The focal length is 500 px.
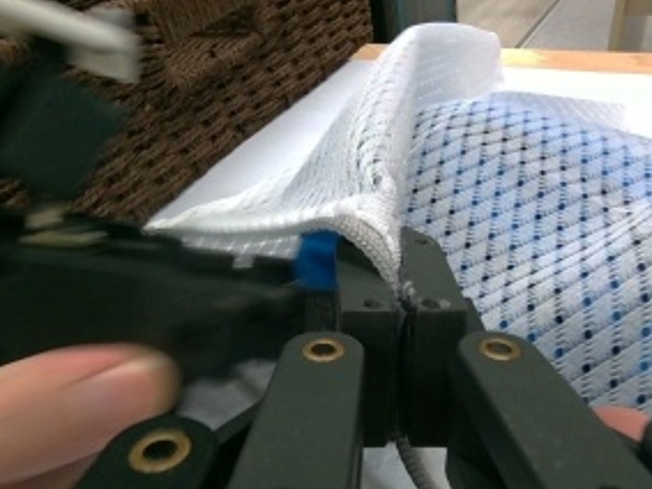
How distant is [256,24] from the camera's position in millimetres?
342

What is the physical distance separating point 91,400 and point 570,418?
0.09 m

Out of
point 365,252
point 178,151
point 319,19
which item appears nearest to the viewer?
point 365,252

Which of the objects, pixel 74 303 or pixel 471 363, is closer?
pixel 471 363

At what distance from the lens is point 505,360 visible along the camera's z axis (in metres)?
0.07

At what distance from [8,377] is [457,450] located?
8.8 cm

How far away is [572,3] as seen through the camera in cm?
224.2

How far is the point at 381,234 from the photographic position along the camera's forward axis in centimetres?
10.4

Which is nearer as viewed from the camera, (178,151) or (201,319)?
(201,319)

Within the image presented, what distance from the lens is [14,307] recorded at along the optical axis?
11.3cm

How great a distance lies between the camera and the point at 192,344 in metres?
0.12

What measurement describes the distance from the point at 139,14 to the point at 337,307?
24.3 centimetres

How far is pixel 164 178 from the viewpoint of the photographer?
12.34 inches

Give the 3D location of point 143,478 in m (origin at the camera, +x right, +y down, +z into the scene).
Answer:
(-0.019, 0.025, 0.054)

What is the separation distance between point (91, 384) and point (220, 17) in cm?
26.7

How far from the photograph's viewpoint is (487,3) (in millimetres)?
2487

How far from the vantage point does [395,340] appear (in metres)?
0.08

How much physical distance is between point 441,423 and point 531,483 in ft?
0.10

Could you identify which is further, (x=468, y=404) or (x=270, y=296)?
(x=270, y=296)

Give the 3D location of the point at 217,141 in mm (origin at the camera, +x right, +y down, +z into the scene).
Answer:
(-72, -69, 344)

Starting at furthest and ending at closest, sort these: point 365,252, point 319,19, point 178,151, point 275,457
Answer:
point 319,19
point 178,151
point 365,252
point 275,457

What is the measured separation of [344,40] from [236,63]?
4.82 inches

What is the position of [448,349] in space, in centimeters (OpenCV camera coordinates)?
(2.0, 1.7, 8.0)
